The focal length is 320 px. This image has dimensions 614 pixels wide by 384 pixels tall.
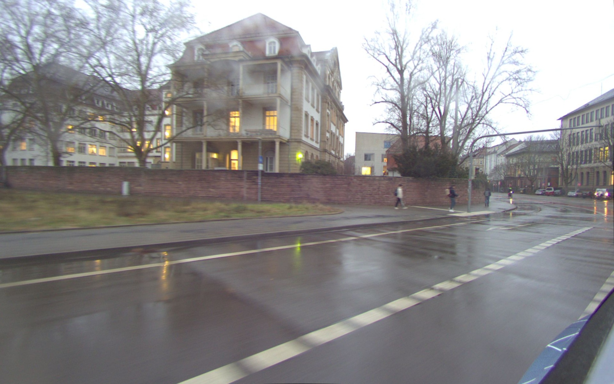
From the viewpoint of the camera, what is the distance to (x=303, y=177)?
24203 mm

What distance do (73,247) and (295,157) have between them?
30.0m

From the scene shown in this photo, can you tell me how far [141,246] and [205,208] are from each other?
22.5 feet

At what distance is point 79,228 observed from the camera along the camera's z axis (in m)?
9.25

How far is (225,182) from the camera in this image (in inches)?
970

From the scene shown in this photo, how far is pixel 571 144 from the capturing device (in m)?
67.8

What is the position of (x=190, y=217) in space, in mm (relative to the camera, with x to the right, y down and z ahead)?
(-4186, 1036, 11833)

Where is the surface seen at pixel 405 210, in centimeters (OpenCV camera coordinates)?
(664, 134, 2048)

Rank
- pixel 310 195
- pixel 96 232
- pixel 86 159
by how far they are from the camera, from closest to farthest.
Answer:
pixel 96 232 → pixel 310 195 → pixel 86 159

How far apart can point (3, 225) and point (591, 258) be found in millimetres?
15123

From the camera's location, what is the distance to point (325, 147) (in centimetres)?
4704

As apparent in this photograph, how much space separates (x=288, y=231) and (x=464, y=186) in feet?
81.0

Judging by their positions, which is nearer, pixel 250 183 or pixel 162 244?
pixel 162 244

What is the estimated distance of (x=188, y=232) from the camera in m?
9.43

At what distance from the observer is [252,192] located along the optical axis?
80.0 ft

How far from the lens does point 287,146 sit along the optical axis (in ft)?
120

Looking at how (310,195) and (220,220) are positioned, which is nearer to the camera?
(220,220)

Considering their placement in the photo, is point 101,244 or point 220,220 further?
point 220,220

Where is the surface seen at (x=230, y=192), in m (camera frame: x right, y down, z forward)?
(-5.65, 0.33, 24.61)

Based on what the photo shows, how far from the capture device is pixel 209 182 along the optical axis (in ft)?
81.8

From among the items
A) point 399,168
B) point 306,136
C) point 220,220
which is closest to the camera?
point 220,220

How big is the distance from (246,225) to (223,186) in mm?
14169

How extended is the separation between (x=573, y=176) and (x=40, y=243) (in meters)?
100
